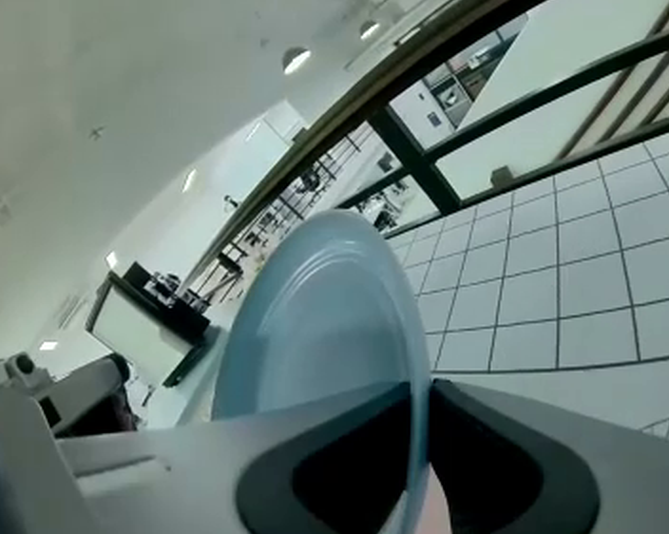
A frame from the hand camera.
The distance from the camera to the surface at (582, 126) minus the distance to the surface at (571, 23) comes out to thirty-five centimetres.
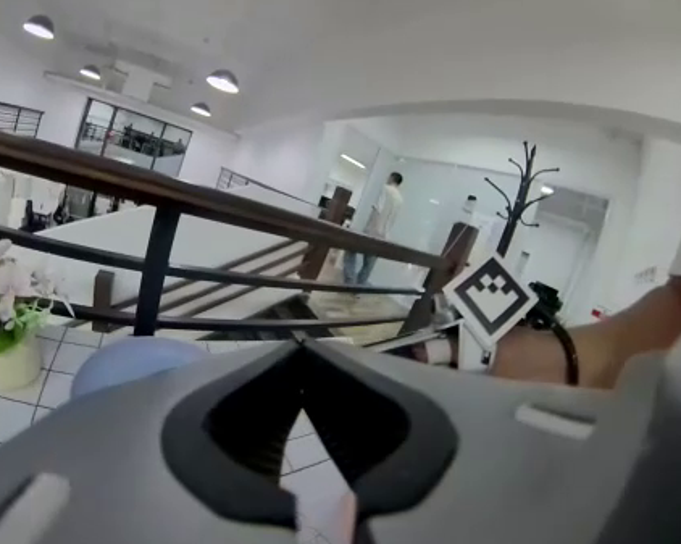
The distance from the camera to the surface at (315, 28) minus the distance to the surface at (126, 291) comes out to seventy-six centimetres.
